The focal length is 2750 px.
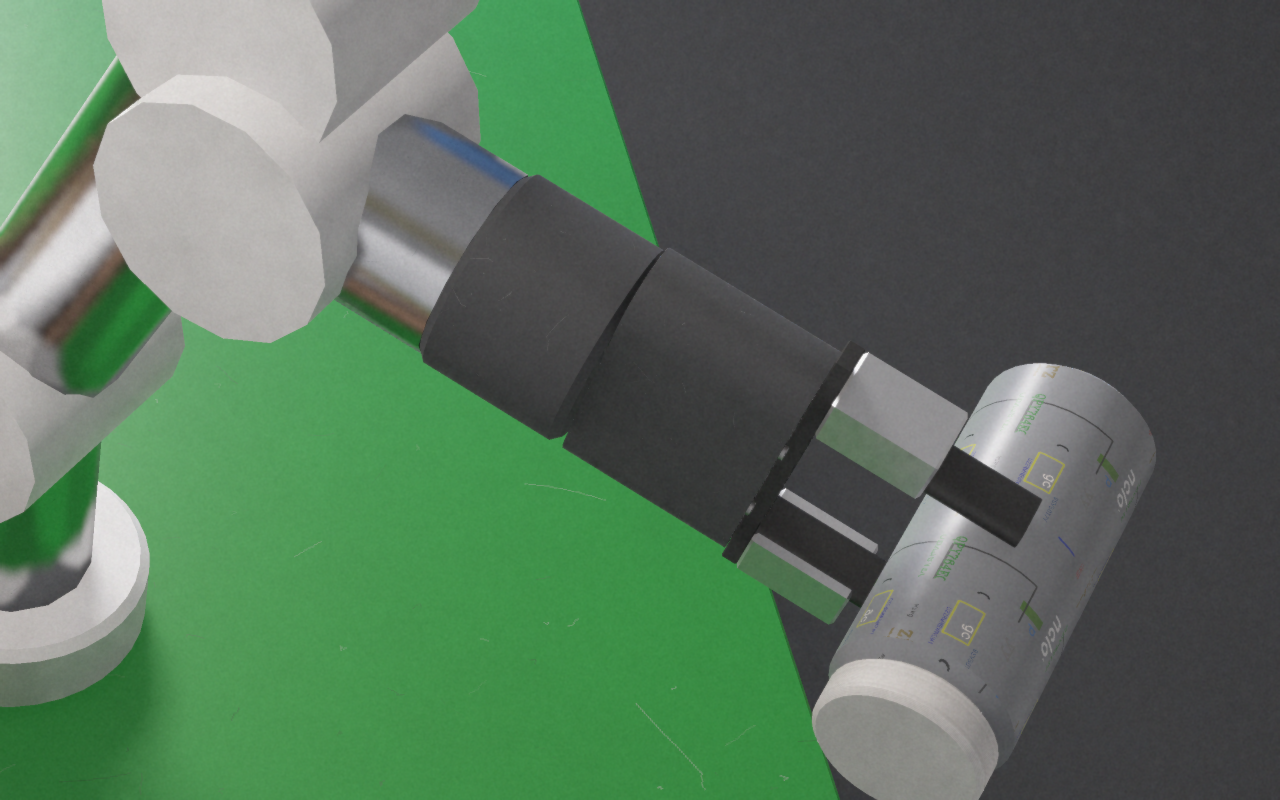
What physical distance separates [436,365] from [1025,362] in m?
1.636

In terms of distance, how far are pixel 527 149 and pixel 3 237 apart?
48.7 centimetres

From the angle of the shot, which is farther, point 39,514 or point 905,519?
point 905,519

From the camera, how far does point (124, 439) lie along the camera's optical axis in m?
1.232

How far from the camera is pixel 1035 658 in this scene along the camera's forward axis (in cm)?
83.7

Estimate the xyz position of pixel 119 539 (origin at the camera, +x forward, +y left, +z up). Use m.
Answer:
(1.143, 0.216, -0.058)

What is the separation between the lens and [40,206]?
95.8 centimetres

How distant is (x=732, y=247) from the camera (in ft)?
8.193

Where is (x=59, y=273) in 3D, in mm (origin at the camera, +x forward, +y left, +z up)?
(960, 202, 44)

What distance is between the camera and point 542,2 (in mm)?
1531

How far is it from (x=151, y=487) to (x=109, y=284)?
272 mm

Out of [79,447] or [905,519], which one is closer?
[79,447]

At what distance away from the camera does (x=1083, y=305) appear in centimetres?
253.5

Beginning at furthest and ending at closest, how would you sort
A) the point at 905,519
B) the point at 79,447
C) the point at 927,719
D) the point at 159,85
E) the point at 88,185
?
the point at 905,519, the point at 79,447, the point at 88,185, the point at 159,85, the point at 927,719

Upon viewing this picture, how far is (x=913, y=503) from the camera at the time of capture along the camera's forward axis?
7.556 feet

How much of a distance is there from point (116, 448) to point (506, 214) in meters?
0.424

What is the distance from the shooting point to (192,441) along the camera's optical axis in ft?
4.067
